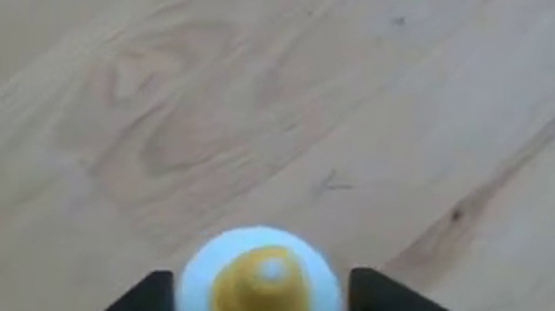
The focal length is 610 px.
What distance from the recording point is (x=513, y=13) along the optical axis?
0.799 ft

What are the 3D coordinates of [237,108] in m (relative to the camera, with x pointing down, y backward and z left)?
(-0.018, -0.230, 0.016)

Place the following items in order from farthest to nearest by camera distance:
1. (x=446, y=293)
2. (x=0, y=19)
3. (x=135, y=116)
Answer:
(x=0, y=19), (x=135, y=116), (x=446, y=293)

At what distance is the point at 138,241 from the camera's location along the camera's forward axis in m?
0.210

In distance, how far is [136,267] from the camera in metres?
0.206

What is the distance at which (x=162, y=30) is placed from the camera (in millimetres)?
246

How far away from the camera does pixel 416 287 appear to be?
202 mm

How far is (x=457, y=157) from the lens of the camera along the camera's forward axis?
0.220 metres

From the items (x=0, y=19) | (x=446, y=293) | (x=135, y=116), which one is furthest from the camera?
(x=0, y=19)

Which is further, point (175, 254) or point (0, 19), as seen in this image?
point (0, 19)

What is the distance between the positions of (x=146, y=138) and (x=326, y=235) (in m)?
0.077

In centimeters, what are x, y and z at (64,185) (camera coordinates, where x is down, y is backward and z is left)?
(1.1, -21.9, 8.1)

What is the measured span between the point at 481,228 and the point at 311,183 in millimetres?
58

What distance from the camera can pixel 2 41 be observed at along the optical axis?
246 millimetres

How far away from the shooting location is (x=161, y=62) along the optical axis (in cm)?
24.0

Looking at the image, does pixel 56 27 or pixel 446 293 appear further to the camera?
pixel 56 27

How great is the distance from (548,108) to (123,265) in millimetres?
160

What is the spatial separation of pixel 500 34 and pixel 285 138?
0.090 m

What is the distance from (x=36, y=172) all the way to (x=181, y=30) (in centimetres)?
8.1

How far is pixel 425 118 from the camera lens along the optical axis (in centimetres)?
22.7

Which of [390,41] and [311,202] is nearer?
[311,202]

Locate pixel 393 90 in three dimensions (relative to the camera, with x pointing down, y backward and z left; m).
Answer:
(-0.024, -0.232, -0.042)

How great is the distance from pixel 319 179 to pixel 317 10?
0.239 feet
